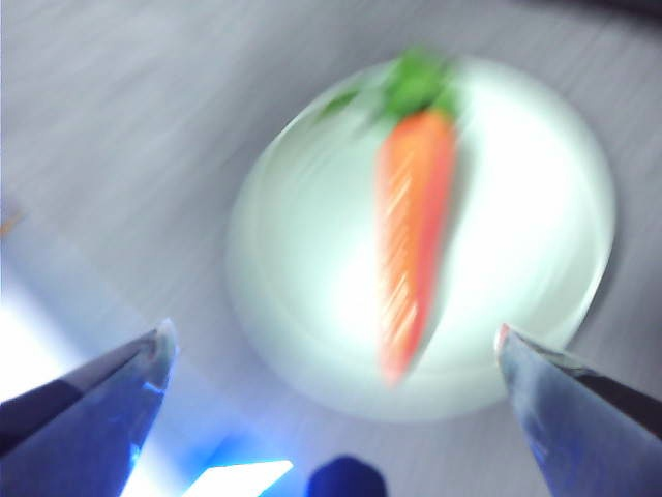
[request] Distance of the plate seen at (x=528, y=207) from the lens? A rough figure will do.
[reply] 0.25 m
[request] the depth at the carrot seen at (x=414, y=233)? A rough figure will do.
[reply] 0.24 m
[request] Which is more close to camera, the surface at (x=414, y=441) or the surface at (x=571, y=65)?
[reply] the surface at (x=414, y=441)
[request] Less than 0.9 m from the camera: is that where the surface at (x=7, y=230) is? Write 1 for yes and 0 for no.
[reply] 1
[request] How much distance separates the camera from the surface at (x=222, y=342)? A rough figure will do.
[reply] 0.29 m
